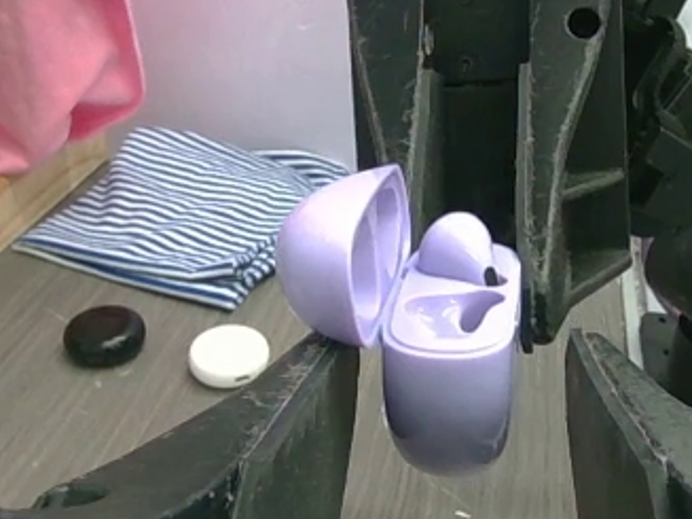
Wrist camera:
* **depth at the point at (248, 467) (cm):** 8.5
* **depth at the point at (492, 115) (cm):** 21.8
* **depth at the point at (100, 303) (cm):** 61.1
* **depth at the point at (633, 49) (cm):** 30.8
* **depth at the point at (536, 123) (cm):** 17.3
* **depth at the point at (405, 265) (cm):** 14.6
